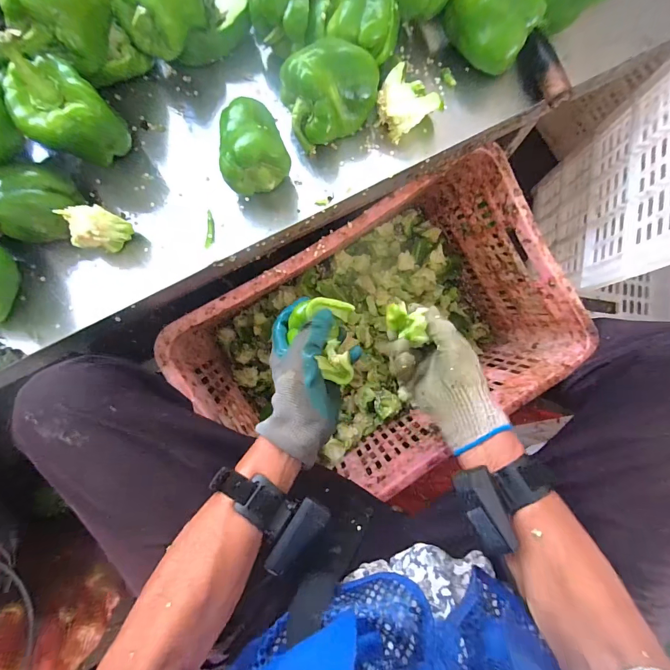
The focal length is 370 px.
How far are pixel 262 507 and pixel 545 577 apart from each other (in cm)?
24.4

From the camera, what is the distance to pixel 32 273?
404 millimetres

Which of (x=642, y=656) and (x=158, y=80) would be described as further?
(x=158, y=80)

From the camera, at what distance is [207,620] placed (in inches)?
11.41

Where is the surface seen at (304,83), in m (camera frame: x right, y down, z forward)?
(-0.030, -0.243, 0.360)

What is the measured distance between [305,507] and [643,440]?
331 millimetres

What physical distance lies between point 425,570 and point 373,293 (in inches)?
16.71

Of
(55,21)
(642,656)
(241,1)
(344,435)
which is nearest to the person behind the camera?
(642,656)

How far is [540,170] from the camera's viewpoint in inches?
32.11

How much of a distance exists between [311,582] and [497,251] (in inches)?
20.44

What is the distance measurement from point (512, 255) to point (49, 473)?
0.615 meters

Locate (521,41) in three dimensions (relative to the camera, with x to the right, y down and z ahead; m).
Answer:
(0.200, -0.314, 0.398)

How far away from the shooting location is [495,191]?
0.521 m

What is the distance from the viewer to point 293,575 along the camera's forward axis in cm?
36.9

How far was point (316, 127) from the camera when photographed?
0.389m

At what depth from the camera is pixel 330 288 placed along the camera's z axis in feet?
2.122

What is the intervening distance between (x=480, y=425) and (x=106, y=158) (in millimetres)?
469

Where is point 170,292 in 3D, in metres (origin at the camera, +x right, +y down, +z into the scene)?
(-0.187, -0.049, 0.423)

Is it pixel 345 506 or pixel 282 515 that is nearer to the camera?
pixel 282 515

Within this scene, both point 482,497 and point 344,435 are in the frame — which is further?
point 344,435

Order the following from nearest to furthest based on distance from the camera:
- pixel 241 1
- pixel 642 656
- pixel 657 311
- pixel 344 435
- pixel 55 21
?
pixel 642 656, pixel 55 21, pixel 241 1, pixel 344 435, pixel 657 311

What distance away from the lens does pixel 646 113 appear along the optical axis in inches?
20.40

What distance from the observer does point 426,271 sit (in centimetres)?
66.8
